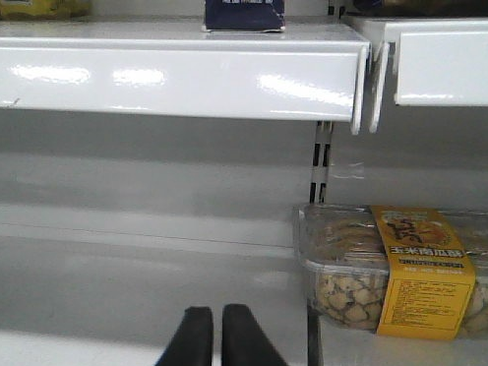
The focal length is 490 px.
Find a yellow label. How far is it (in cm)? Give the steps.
Location: (432, 271)
Edges: (390, 273), (473, 269)
Size in pixels = √((473 − 390)² + (273 − 269)²) = 83 px
Actual size ≈ 7.3 cm
Distance = focal length × actual size / size in pixels = 490 × 7.3 / 83 = 43.1 cm
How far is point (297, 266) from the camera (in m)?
0.627
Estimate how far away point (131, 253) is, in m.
0.664
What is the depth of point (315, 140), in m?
0.573
